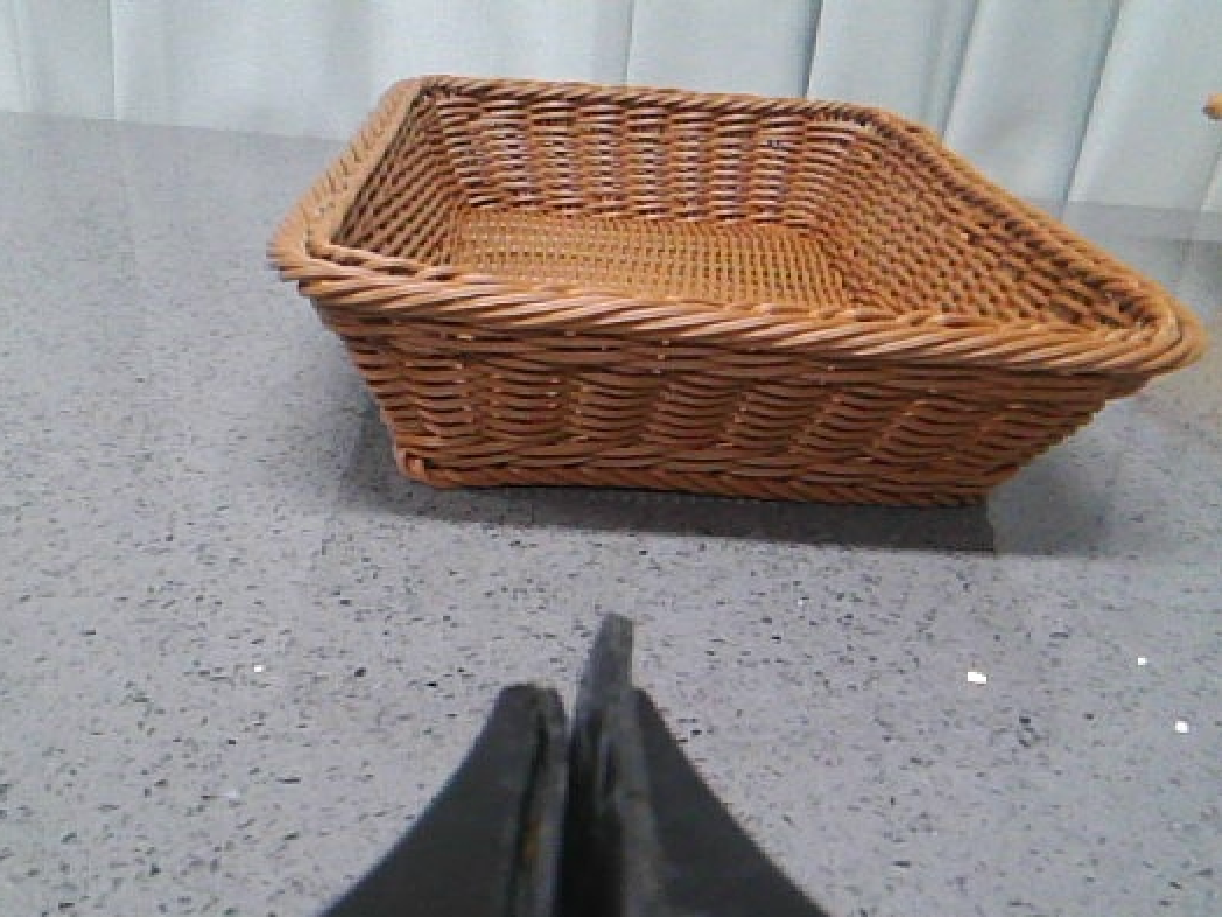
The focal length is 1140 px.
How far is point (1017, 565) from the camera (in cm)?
30.8
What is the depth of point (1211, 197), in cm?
76.9
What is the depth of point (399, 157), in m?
0.45
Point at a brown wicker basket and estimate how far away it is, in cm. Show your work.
Position in the image: (812, 348)
Edge pixels: (282, 274), (1186, 312)
Size in pixels = √((1186 − 282)² + (312 − 274)²) = 905 px
Physical size ≈ 22.9 cm
Depth = focal length × physical size / size in pixels = 1140 × 22.9 / 905 = 28.8 cm
